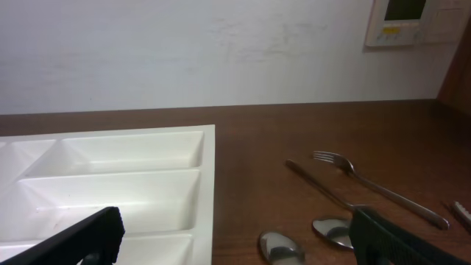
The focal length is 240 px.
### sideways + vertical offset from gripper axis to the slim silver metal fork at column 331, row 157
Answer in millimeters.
Right 167 mm / down 140 mm

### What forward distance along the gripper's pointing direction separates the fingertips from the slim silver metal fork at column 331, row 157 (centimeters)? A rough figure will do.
28 cm

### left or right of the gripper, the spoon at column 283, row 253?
Right

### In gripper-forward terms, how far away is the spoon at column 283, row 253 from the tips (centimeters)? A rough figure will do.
11 cm

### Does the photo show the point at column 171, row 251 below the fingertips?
Yes

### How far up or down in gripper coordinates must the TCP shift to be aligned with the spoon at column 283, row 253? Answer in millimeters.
Down 161 mm

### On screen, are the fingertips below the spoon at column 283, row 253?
No

